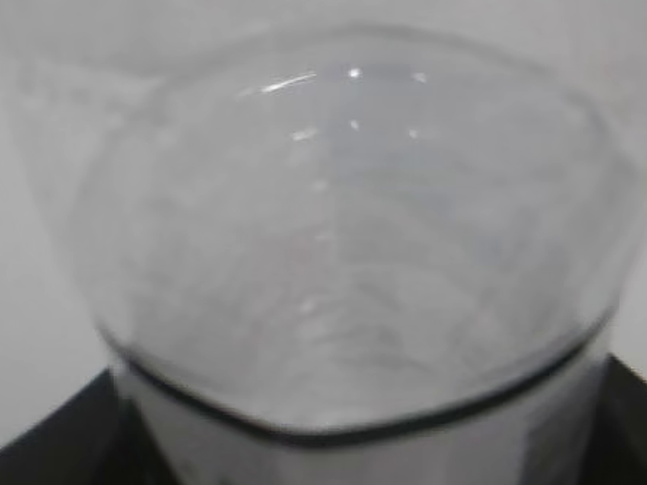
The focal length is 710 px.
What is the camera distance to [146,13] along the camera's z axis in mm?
387

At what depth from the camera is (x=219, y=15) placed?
15.25 inches

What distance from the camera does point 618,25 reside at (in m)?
0.38

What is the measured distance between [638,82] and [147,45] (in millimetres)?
280

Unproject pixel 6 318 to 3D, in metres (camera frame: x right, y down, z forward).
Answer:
(-0.120, 0.028, 0.284)

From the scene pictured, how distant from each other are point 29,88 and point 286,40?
144 millimetres

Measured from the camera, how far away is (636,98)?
40.4 centimetres

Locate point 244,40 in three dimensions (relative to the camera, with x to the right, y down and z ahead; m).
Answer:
(-0.044, -0.113, 0.396)

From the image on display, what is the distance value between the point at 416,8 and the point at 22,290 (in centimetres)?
24.1

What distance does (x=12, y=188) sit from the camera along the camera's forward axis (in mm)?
347

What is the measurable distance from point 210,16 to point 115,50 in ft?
0.18

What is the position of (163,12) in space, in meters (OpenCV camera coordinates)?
(-0.086, -0.125, 0.386)

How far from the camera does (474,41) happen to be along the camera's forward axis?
392 millimetres

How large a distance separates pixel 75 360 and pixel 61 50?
0.678 feet

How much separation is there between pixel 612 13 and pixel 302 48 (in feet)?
0.56

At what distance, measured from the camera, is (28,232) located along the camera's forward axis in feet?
1.06

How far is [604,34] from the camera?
0.38 m

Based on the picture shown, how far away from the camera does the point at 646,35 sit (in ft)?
1.26
